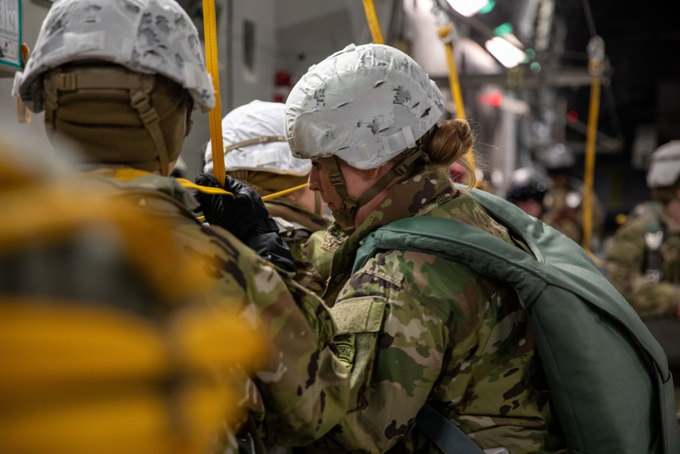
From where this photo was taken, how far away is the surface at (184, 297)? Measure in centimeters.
108.1 cm
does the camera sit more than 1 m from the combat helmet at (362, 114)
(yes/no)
Yes
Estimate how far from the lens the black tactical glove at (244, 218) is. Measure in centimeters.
172.2 cm
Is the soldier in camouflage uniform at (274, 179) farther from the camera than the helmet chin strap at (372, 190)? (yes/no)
Yes
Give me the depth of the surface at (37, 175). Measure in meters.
1.016 m
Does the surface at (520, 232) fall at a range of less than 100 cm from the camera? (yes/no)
No
